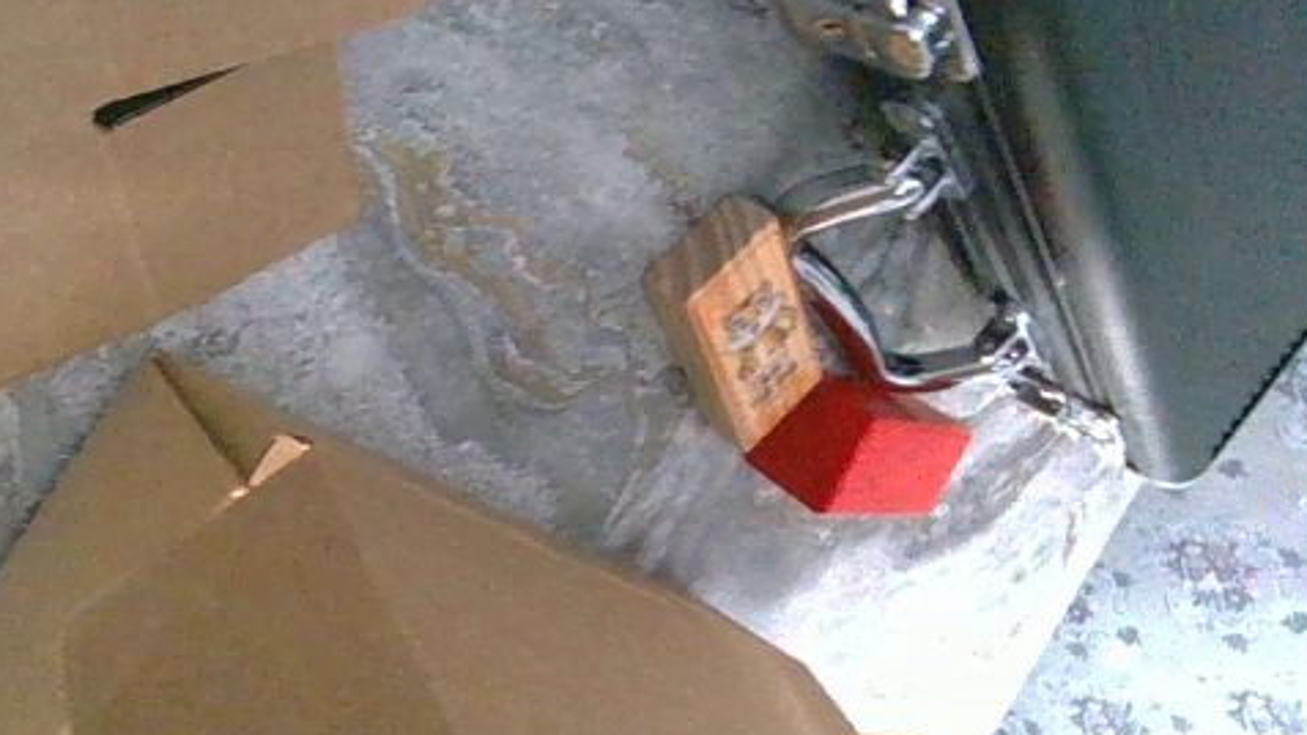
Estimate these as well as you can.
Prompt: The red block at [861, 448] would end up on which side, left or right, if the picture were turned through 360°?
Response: right

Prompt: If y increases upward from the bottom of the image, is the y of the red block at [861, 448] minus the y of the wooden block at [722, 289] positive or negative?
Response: negative

